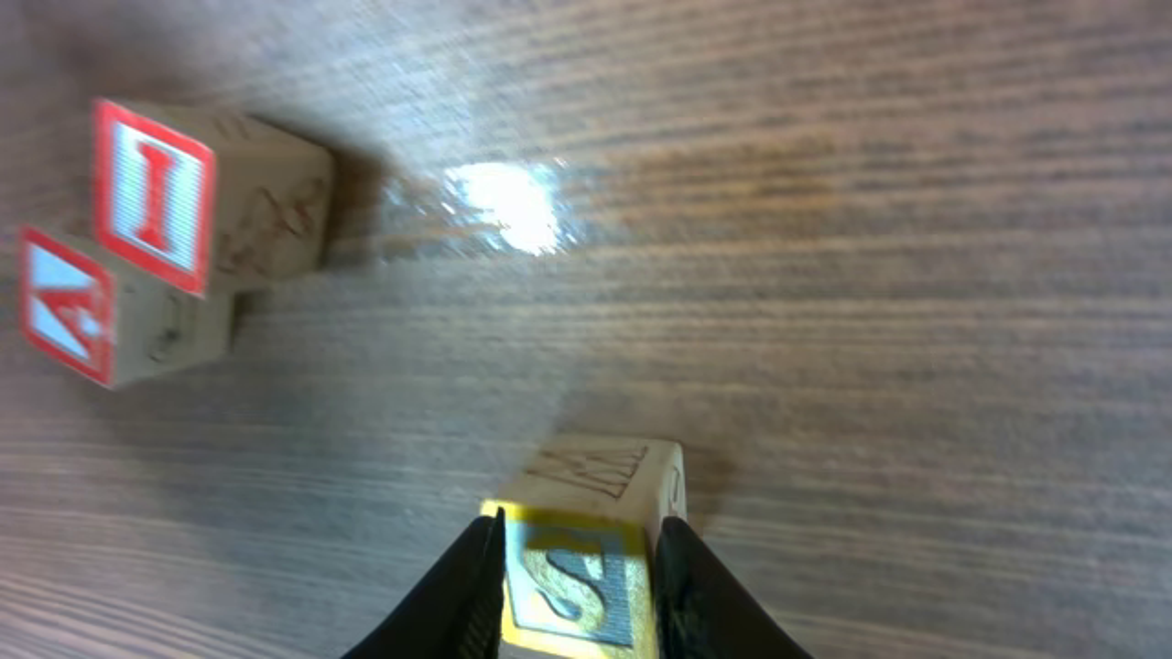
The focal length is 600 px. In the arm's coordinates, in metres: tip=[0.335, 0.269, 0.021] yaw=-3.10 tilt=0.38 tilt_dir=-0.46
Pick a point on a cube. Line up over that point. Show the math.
Cube: at (213, 185)
Going straight down, the gripper lands at: (579, 546)
Gap right in the image ≈ -0.071 m
Gap up in the image ≈ 0.056 m
Image right, in the arm's axes = (cos(yaw), sin(yaw)) = (cos(-3.10), sin(-3.10)) = (-0.999, -0.042)
Image up, in the arm's axes = (-sin(yaw), cos(yaw)) = (0.042, -0.999)
Move = gap right · image right + gap up · image up = -0.071 · (-0.999, -0.042) + 0.056 · (0.042, -0.999) = (0.073, -0.053) m
Target = tip + move = (0.335, 0.269) + (0.073, -0.053) = (0.408, 0.216) m
Length of the move = √(0.073² + (-0.053)²) = 0.090 m
Already lined up (within 0.02 m)? 0.090 ≥ 0.02, so no
